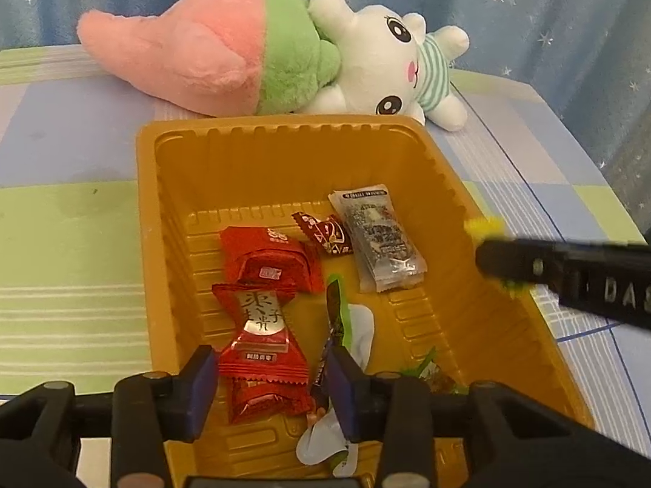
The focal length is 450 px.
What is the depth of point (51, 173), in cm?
34.1
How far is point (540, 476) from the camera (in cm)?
5.5
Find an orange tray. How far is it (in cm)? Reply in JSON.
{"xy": [206, 174], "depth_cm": 31.2}
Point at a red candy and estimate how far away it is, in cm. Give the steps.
Location: (267, 257)
Edge pixels: (224, 251), (319, 265)
Size in the image = sqrt((319 - 224)^2 + (265 - 251)^2) = 96 px
Real size ≈ 6.4 cm
Depth = focal length * real size / size in the image = 450 * 6.4 / 96 = 30.0 cm
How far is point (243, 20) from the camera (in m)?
0.323
